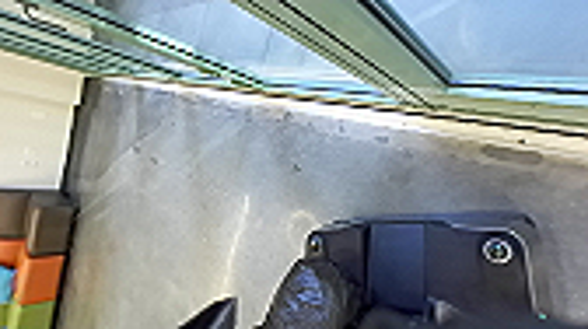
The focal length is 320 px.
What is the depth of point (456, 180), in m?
1.06
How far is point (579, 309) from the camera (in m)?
0.85
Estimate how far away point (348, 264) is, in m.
0.99
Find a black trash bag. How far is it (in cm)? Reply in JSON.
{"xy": [316, 299], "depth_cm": 82.9}
